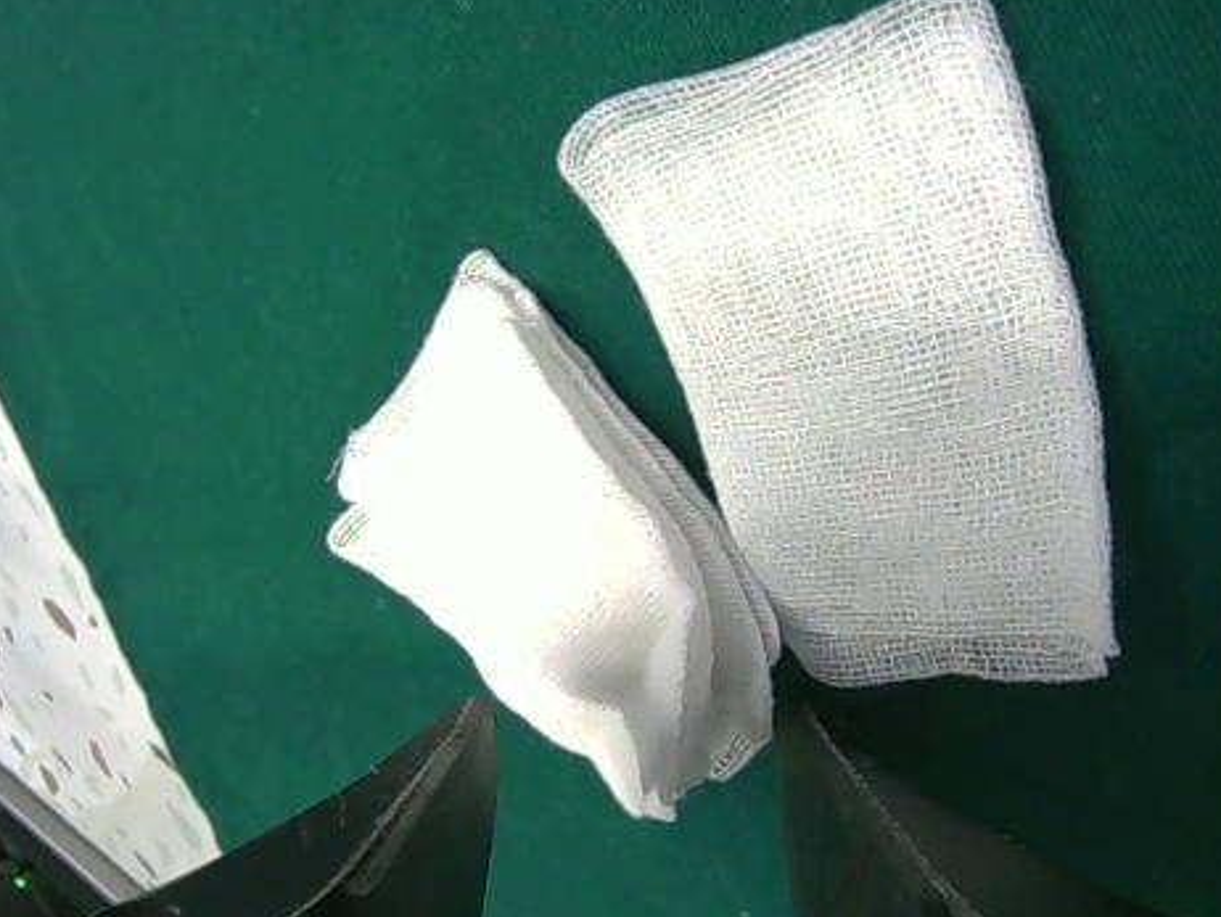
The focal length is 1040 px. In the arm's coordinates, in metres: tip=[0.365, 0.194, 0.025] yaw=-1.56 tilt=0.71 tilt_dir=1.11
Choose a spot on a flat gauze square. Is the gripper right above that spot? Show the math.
Flat gauze square: at (889, 376)
Going straight down, the gripper lands at: (634, 725)
Error right in the picture ≈ 0.029 m
Error up in the picture ≈ 0.057 m
Picture right, in the arm's axes = (cos(yaw), sin(yaw)) = (cos(-1.56), sin(-1.56)) = (0.011, -1.000)
Picture up, in the arm's axes = (-sin(yaw), cos(yaw)) = (1.000, 0.011)
Move = error right × picture right + error up × picture up = 0.029 × (0.011, -1.000) + 0.057 × (1.000, 0.011) = (0.057, -0.028) m
New position = tip + move = (0.365, 0.194) + (0.057, -0.028) = (0.422, 0.166) m
Length of the move = √(0.057² + (-0.028)²) = 0.064 m
Lined up (within 0.02 m)? 0.064 ≥ 0.02, so no
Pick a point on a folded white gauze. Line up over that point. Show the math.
Folded white gauze: at (548, 572)
Going straight down, the gripper lands at: (634, 725)
Error right in the picture ≈ -0.008 m
Error up in the picture ≈ 0.026 m
Picture right, in the arm's axes = (cos(yaw), sin(yaw)) = (cos(-1.56), sin(-1.56)) = (0.011, -1.000)
Picture up, in the arm's axes = (-sin(yaw), cos(yaw)) = (1.000, 0.011)
Move = error right × picture right + error up × picture up = -0.008 × (0.011, -1.000) + 0.026 × (1.000, 0.011) = (0.026, 0.008) m
New position = tip + move = (0.365, 0.194) + (0.026, 0.008) = (0.391, 0.202) m
Length of the move = √(0.026² + 0.008²) = 0.027 m
Lined up to begin with (within 0.02 m)? 0.027 ≥ 0.02, so no
